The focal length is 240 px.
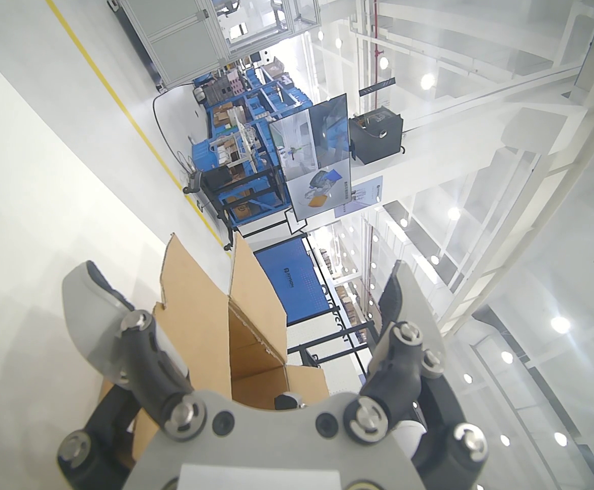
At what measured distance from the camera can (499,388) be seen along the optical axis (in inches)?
198.76

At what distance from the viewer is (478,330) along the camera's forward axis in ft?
18.012

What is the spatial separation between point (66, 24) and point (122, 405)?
2.432m

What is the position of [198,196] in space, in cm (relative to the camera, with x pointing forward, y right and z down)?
(282.3, -117.3, -58.6)

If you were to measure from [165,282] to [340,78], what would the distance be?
20.697ft

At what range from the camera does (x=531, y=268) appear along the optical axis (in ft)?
14.380

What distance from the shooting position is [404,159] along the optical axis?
3733 millimetres

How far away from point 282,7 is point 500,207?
462.0 centimetres

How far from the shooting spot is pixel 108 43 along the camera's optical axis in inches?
71.55

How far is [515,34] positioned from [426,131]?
4.901ft

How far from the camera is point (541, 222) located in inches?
167.44

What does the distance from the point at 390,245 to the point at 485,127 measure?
2771 millimetres

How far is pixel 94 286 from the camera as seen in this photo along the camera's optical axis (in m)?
0.080

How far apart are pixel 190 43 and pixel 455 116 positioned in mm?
3723

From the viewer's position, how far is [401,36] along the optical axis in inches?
173.32

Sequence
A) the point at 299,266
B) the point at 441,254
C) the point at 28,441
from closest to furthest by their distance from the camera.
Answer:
the point at 28,441
the point at 299,266
the point at 441,254

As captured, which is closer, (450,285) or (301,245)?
(301,245)

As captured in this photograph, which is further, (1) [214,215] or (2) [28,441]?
(1) [214,215]

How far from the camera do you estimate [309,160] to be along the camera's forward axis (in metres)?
3.093

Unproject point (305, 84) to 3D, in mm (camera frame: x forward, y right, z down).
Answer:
(5565, 187, -3640)

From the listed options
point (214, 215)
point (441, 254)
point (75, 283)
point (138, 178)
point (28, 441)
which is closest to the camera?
point (75, 283)

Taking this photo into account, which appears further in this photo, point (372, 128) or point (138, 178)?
point (372, 128)

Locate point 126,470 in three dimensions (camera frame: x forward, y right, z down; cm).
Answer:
(5.8, -4.8, 6.3)
